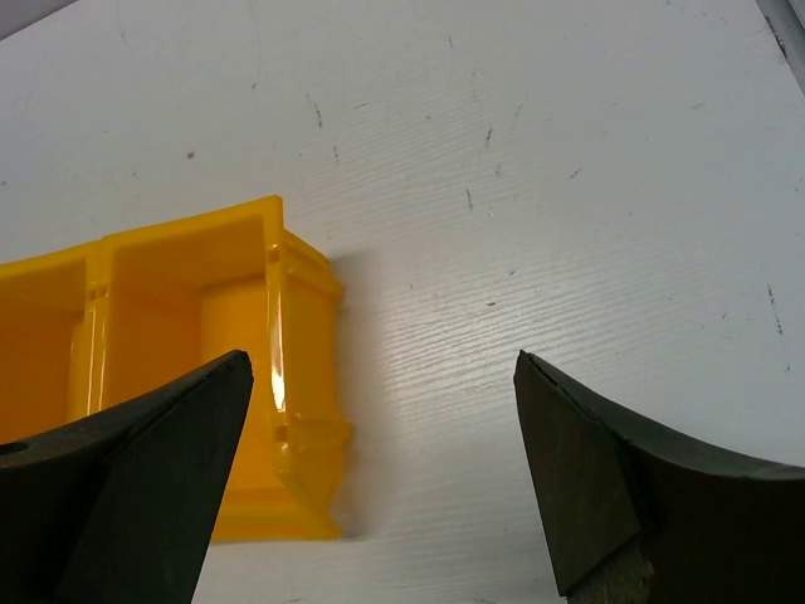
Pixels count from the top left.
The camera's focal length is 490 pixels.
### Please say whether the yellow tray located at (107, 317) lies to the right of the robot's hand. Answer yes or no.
No

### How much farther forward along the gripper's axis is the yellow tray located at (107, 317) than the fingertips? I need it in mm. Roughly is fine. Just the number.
88

